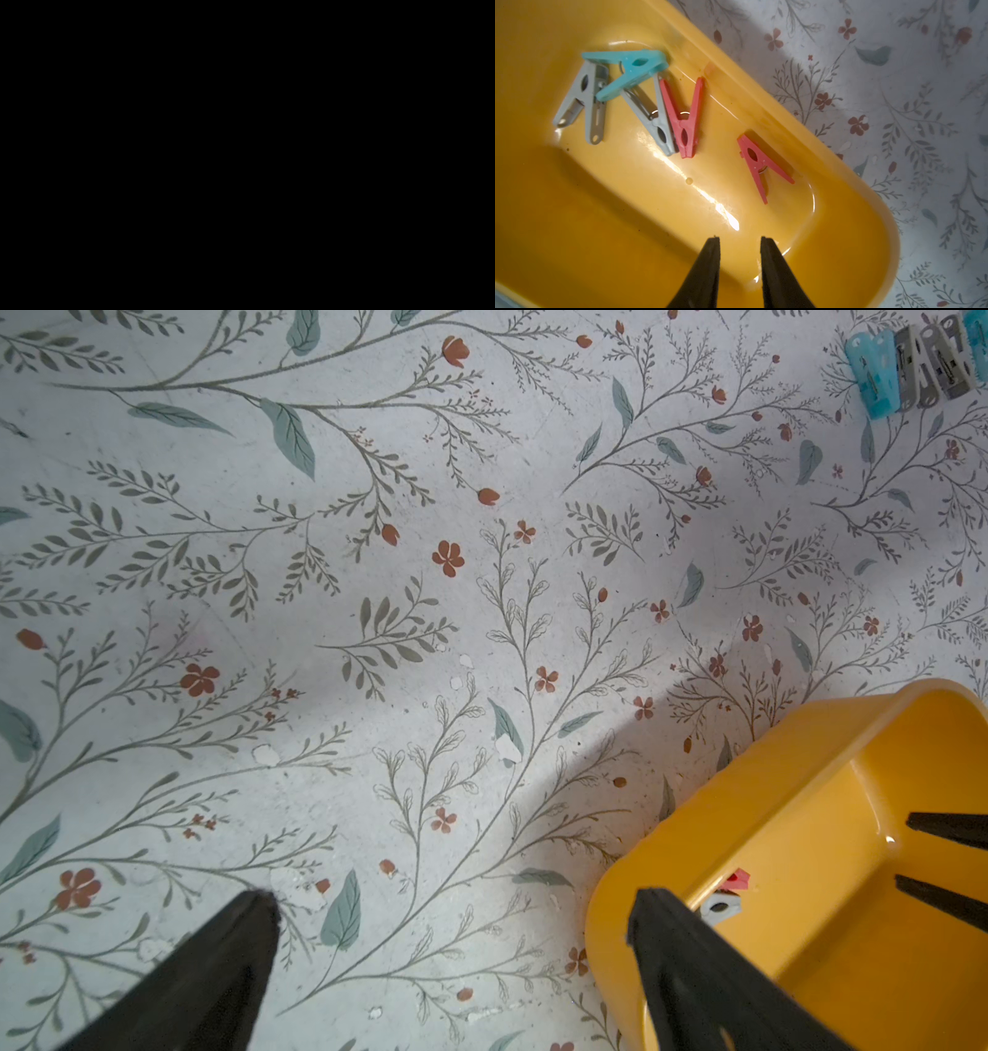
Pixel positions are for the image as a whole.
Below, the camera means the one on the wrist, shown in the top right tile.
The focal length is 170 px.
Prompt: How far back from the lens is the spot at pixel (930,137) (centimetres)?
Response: That's 14.5 cm.

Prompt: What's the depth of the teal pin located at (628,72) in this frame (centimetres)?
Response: It's about 11.9 cm away.

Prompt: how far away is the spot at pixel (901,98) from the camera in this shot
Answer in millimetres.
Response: I'd say 139 mm.

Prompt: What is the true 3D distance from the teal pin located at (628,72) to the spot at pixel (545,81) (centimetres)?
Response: That's roughly 5.4 cm.

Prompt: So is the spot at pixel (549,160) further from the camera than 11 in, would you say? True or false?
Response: false

